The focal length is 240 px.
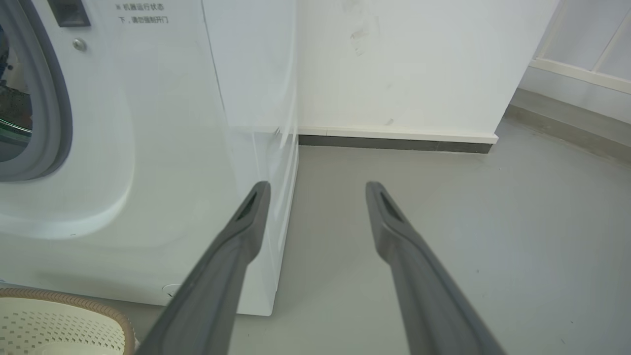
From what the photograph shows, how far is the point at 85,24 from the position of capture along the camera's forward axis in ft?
0.523

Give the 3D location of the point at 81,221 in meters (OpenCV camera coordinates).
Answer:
(-0.297, 0.059, 0.299)

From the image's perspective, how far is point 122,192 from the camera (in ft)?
0.826

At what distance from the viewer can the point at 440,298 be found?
0.205ft

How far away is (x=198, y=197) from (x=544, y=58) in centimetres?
154.9

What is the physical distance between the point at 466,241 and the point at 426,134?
0.387m

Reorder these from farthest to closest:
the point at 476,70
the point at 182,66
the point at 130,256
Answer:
the point at 476,70 > the point at 130,256 > the point at 182,66

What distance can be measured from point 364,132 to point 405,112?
0.147 m

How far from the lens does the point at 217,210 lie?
248mm

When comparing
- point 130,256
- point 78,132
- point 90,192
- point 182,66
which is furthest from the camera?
point 130,256

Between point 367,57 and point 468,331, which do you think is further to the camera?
point 367,57

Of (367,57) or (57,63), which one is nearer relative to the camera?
(57,63)

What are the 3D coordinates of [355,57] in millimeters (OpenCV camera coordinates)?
(121, -348, 724)

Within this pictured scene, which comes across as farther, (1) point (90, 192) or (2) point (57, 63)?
(1) point (90, 192)

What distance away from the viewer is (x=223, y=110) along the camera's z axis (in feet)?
0.590

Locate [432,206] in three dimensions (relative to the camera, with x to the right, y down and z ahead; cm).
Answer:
(33.1, 9.0, 68.0)

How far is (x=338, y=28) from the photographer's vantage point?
0.681m

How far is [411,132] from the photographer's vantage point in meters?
0.840

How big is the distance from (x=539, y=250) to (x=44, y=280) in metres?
1.047

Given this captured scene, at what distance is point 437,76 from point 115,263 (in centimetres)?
87.6

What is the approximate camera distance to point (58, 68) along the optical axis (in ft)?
0.599

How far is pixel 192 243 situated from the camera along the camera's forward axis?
0.291m

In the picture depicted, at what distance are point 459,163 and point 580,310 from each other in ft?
1.627
